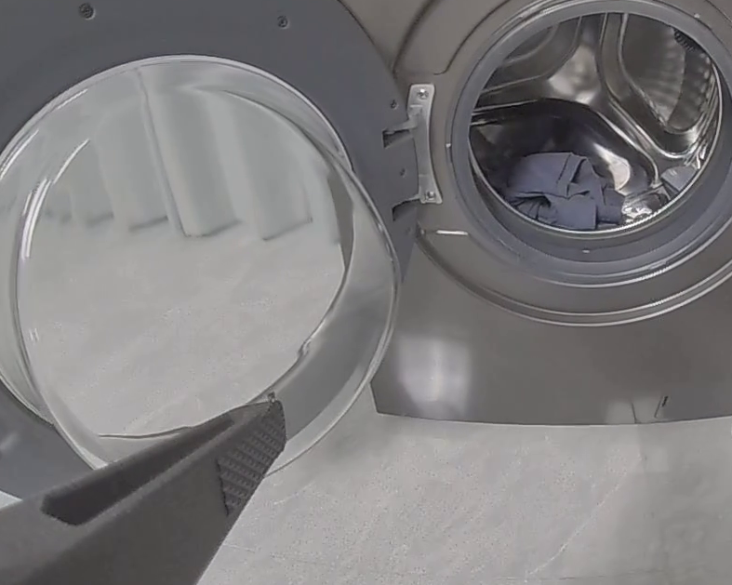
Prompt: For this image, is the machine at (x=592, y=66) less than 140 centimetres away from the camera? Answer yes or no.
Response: Yes.

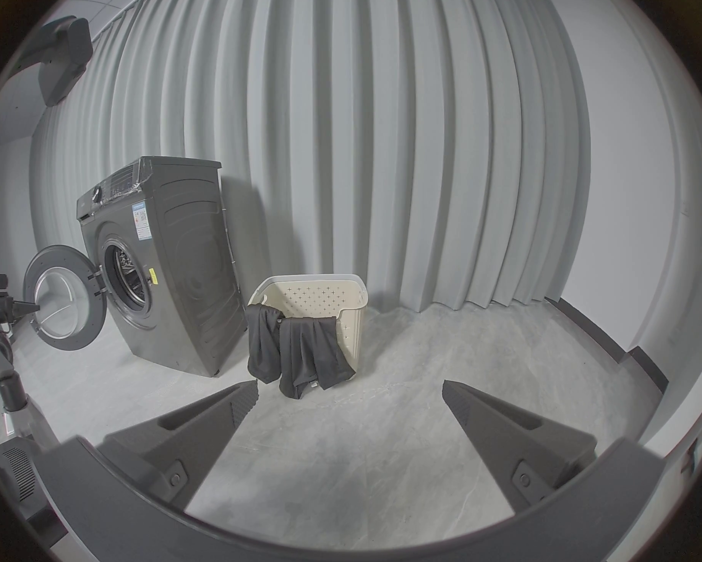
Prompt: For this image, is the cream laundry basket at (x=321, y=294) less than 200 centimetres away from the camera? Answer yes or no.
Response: Yes.

